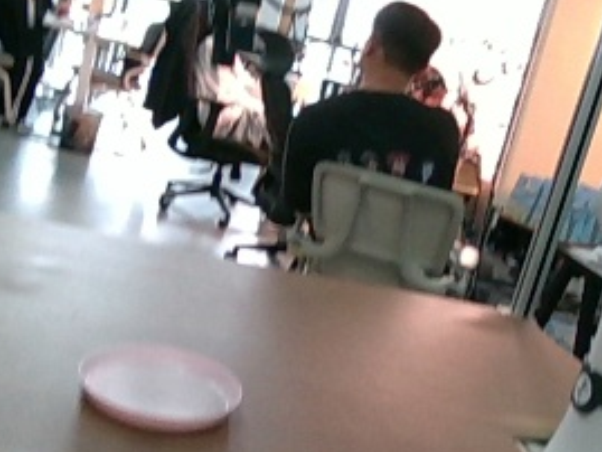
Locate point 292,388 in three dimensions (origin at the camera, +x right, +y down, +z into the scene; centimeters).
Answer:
(-0.9, 21.3, 114.0)

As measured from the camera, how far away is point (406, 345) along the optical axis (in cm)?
140.9

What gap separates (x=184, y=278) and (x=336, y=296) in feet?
0.929

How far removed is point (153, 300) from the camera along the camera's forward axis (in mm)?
1334

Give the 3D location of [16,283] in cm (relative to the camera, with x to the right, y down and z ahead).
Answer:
(-39.6, 8.1, 127.3)

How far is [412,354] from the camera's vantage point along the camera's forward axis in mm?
1377

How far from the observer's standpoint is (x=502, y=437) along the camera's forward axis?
3.721ft

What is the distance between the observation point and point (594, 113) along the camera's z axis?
1.605m

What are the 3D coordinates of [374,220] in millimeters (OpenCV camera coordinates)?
(213, -15, 2453)

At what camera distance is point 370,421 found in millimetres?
1092

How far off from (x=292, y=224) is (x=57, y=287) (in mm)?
1457

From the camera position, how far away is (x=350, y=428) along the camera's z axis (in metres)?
1.056

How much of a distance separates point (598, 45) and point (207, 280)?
0.837m

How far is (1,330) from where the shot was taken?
1.107m

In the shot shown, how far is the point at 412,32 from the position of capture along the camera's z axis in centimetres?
241.7

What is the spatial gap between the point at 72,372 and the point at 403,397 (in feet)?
1.442
